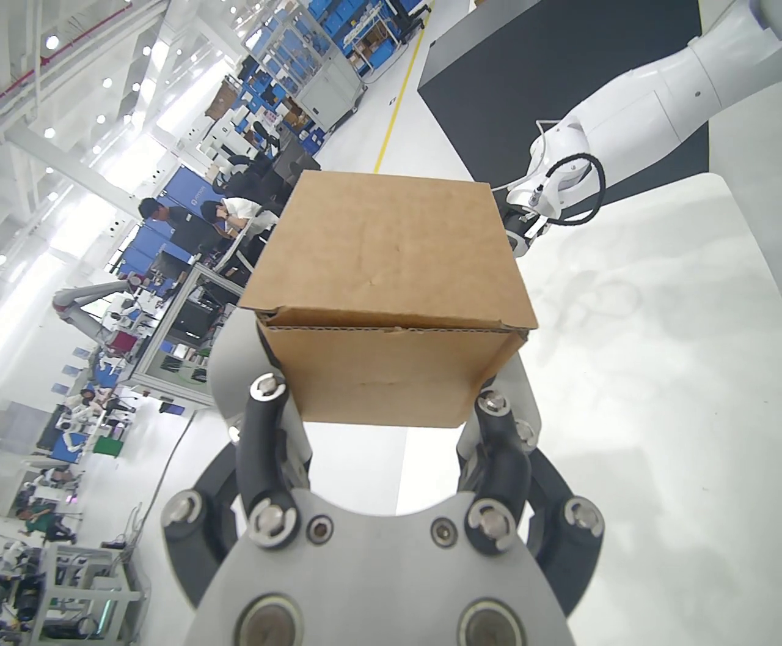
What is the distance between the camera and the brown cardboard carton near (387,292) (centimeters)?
8.3
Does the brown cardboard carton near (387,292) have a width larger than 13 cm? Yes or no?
no
